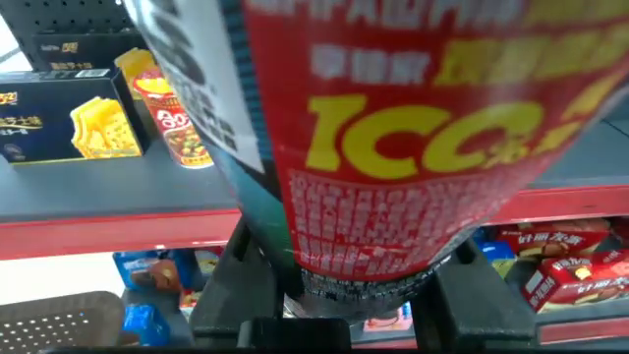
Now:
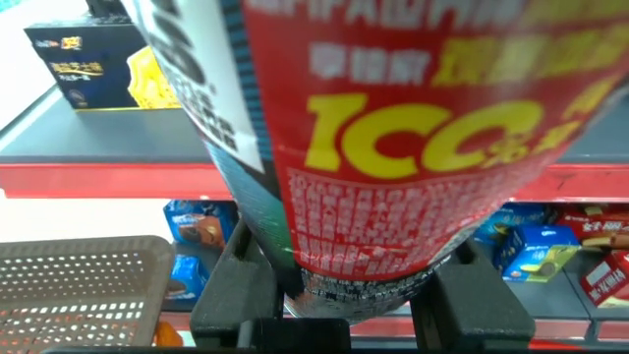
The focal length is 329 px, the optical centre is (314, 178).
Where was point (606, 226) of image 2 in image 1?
[537, 238]
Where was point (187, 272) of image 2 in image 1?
[141, 322]
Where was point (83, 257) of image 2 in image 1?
[19, 323]
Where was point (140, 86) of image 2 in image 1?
[84, 137]
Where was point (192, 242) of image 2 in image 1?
[146, 288]
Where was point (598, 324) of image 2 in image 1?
[539, 328]
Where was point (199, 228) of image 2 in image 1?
[153, 273]
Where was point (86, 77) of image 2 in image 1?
[24, 130]
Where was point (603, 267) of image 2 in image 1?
[538, 276]
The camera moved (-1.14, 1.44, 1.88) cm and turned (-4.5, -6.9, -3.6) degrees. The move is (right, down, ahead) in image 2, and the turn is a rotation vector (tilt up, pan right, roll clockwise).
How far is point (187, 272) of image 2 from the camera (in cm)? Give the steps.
Same point in image 1: (141, 322)
Lens distortion: small
Corrected for the turn = (141, 322) rotated by (4.5, 6.9, 3.6) degrees = (186, 277)
Shift in y = 277 − 272 = 5 px, too small to triangulate
Depth by eye ≈ 59.5 cm
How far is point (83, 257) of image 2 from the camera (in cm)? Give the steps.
Same point in image 1: (19, 323)
Lens distortion: small
Corrected for the turn = (19, 323) rotated by (4.5, 6.9, 3.6) degrees = (84, 266)
Shift in y = 266 − 257 = 9 px, too small to triangulate
Depth by eye ≈ 32.4 cm
